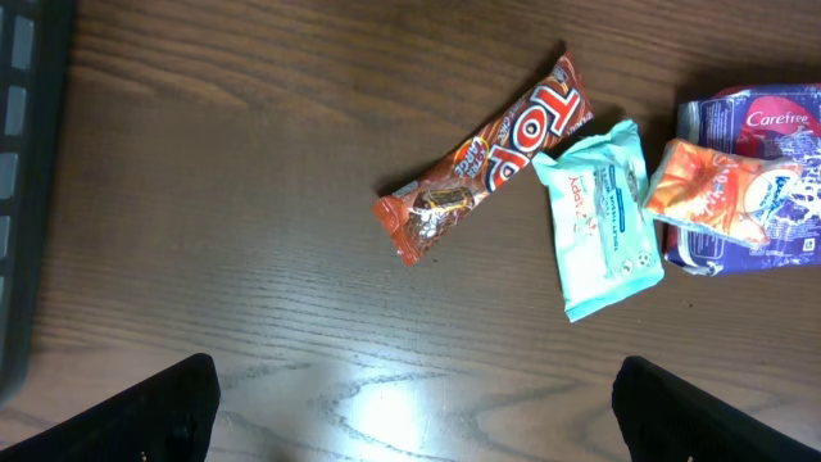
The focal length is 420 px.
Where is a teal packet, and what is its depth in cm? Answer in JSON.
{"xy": [594, 180], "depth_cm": 27.9}
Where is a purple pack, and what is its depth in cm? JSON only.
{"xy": [757, 121], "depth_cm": 26.2}
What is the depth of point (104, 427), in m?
0.063
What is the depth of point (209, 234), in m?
0.294
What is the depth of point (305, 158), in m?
0.293
